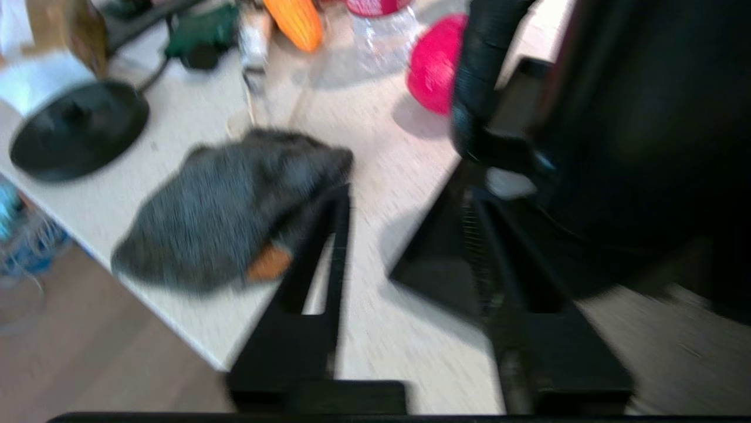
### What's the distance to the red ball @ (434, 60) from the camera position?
About 29.2 cm

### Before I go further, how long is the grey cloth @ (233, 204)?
About 16.1 cm

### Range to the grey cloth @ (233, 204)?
About 27.8 cm

